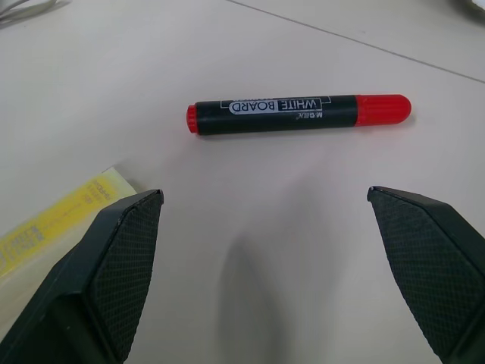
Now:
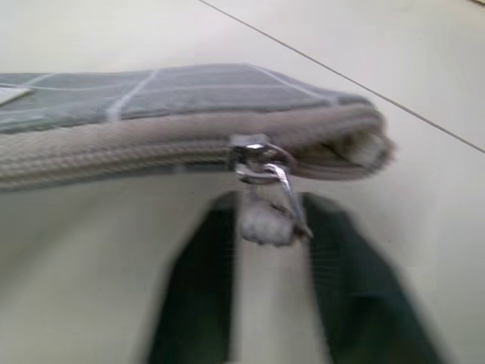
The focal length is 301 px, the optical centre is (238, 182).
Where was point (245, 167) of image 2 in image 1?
out of view
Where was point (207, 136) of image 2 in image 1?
out of view
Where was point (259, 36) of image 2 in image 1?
out of view
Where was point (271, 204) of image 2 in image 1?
out of view
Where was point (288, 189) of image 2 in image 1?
out of view
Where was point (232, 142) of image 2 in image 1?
out of view
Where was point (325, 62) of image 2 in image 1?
out of view
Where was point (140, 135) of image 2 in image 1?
out of view
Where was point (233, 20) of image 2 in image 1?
out of view
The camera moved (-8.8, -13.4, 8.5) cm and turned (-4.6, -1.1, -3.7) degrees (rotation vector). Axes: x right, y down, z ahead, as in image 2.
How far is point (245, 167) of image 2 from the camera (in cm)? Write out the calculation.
Same point in image 1: out of view, so can't triangulate
Depth by eye ≈ 7.8 cm
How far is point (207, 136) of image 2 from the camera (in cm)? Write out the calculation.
Same point in image 1: out of view, so can't triangulate
Depth by eye ≈ 7.6 cm
